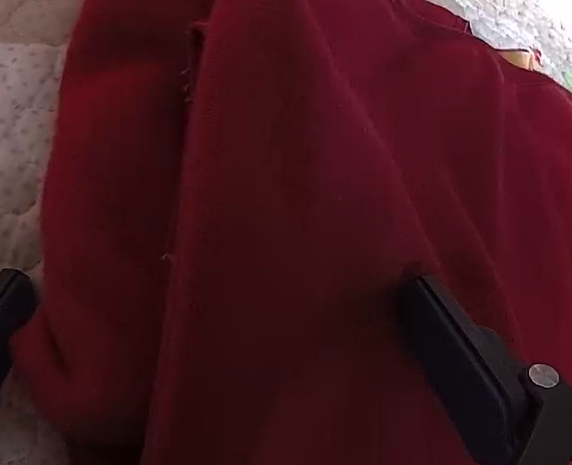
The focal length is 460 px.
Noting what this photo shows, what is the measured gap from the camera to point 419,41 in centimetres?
17.7

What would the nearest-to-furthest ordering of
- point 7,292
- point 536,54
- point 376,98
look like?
point 7,292 < point 376,98 < point 536,54

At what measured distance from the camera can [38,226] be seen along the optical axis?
0.343 feet

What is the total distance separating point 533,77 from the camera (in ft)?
0.703

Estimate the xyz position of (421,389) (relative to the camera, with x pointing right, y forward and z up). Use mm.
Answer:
(39, 122, -45)

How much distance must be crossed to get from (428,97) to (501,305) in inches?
3.23

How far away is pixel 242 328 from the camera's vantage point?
99 millimetres

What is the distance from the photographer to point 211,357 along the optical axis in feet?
0.310

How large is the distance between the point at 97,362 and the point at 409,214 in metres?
0.091

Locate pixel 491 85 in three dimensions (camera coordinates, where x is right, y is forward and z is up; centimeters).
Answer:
(9.5, 18.4, 6.1)

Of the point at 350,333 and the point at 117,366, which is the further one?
the point at 350,333

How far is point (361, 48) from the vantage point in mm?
153

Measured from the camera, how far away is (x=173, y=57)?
0.117m

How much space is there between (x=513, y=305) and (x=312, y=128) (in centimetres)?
10.1

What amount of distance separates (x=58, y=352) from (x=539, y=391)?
0.326ft

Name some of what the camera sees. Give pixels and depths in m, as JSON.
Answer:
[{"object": "dark red garment", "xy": [373, 193], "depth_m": 0.122}]

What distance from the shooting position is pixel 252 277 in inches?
3.99
